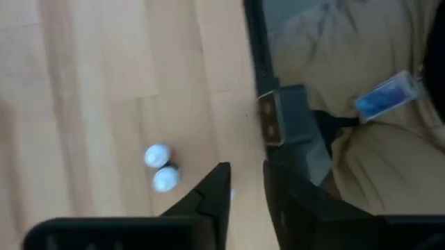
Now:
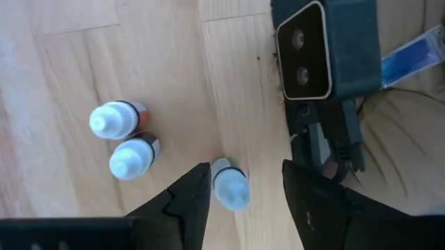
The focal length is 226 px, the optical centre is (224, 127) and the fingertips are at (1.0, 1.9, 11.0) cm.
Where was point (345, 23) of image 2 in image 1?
[289, 104]
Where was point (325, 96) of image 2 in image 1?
[280, 143]
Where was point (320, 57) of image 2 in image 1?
[276, 123]
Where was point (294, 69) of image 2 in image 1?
[266, 126]
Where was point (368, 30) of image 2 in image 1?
[303, 108]
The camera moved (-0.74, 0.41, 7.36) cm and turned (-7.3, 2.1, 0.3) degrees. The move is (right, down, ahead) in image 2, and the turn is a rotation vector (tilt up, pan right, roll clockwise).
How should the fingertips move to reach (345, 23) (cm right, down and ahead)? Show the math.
Same point in image 1: (289, 104)
Lens distortion: small
Without the rotation = (289, 104) rotated by (7.3, -2.1, -0.3) degrees = (281, 74)
Parallax in x = 281 - 345 = -64 px
Pixels from centre = 281 - 224 = 57 px
Depth = (focal length × move right - pixels from centre × move ahead) / parallax = (226 × (-0.74) - 57 × 7.36) / (-64) = (-167.24 - 419.52) / (-64) = -586.76 / (-64) = 9.2 cm
Right of the camera = (x - centre x) × depth / focal length = (345 - 224) × 9.2 / 226 = 4.9 cm
Down from the camera = (y - centre y) × depth / focal length = (23 - 127) × 9.2 / 226 = -4.2 cm
Offset = (right, down, depth) - fingertips = (4.9, -4.2, 9.2) - (1.0, 1.9, 11.0) = (3.9, -6.1, -1.8) cm
Would closing now pinch that exact spot? no
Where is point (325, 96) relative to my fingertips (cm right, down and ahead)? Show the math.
Same point in image 1: (280, 143)
Lens distortion: small
Without the rotation = (280, 143) rotated by (7.3, -2.1, -0.3) degrees = (271, 114)
Parallax in x = 271 - 325 = -54 px
Pixels from centre = 271 - 224 = 47 px
Depth = (focal length × move right - pixels from centre × move ahead) / parallax = (226 × (-0.74) - 47 × 7.36) / (-54) = (-167.24 - 345.92) / (-54) = -513.16 / (-54) = 9.5 cm
Right of the camera = (x - centre x) × depth / focal length = (325 - 224) × 9.5 / 226 = 4.2 cm
Down from the camera = (y - centre y) × depth / focal length = (96 - 127) × 9.5 / 226 = -1.3 cm
Offset = (right, down, depth) - fingertips = (4.2, -1.3, 9.5) - (1.0, 1.9, 11.0) = (3.2, -3.2, -1.5) cm
Would closing now pinch that exact spot? no
